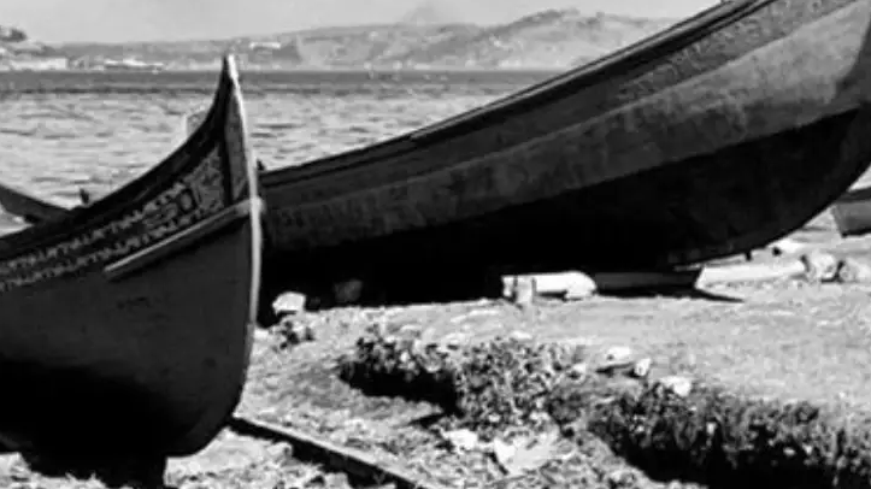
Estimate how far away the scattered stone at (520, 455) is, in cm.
977.3
